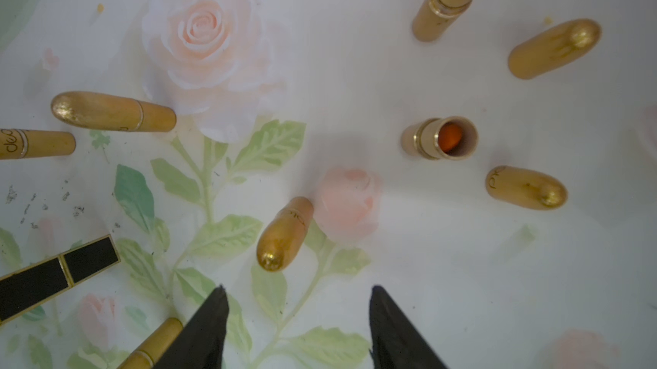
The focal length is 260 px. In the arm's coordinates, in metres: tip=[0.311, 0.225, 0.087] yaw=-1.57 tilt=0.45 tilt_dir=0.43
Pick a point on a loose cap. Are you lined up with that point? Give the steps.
Loose cap: at (526, 187)
Going straight down, the gripper lands at: (322, 223)
Gap right in the picture ~ 0.102 m
Gap up in the picture ~ 0.033 m
Picture right, in the arm's axes = (cos(yaw), sin(yaw)) = (cos(-1.57), sin(-1.57)) = (0.001, -1.000)
Picture up, in the arm's axes = (-sin(yaw), cos(yaw)) = (1.000, 0.001)
Move = gap right * picture right + gap up * picture up = 0.102 * (0.001, -1.000) + 0.033 * (1.000, 0.001) = (0.033, -0.102) m
New position = tip + move = (0.311, 0.225) + (0.033, -0.102) = (0.344, 0.123) m
Length of the move = sqrt(0.033**2 + (-0.102)**2) = 0.107 m
Lined up (within 0.02 m)? 0.107 >= 0.02, so no
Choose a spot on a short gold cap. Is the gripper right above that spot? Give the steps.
Short gold cap: at (284, 232)
Going straight down, the gripper lands at: (322, 223)
Gap right in the picture ~ -0.010 m
Gap up in the picture ~ 0.015 m (as if seen from straight overhead; perspective puts the point's pixel below the landing spot)
Picture right, in the arm's axes = (cos(yaw), sin(yaw)) = (cos(-1.57), sin(-1.57)) = (0.001, -1.000)
Picture up, in the arm's axes = (-sin(yaw), cos(yaw)) = (1.000, 0.001)
Move = gap right * picture right + gap up * picture up = -0.010 * (0.001, -1.000) + 0.015 * (1.000, 0.001) = (0.015, 0.010) m
New position = tip + move = (0.311, 0.225) + (0.015, 0.010) = (0.326, 0.235) m
Length of the move = sqrt(0.015**2 + 0.010**2) = 0.018 m
Lined up (within 0.02 m)? 0.018 < 0.02, so yes
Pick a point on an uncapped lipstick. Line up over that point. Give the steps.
Uncapped lipstick: at (440, 139)
Going straight down, the gripper lands at: (322, 223)
Gap right in the picture ~ 0.055 m
Gap up in the picture ~ 0.055 m
Picture right, in the arm's axes = (cos(yaw), sin(yaw)) = (cos(-1.57), sin(-1.57)) = (0.001, -1.000)
Picture up, in the arm's axes = (-sin(yaw), cos(yaw)) = (1.000, 0.001)
Move = gap right * picture right + gap up * picture up = 0.055 * (0.001, -1.000) + 0.055 * (1.000, 0.001) = (0.055, -0.055) m
New position = tip + move = (0.311, 0.225) + (0.055, -0.055) = (0.366, 0.170) m
Length of the move = sqrt(0.055**2 + (-0.055)**2) = 0.078 m
Lined up to begin with (within 0.02 m)? 0.078 >= 0.02, so no
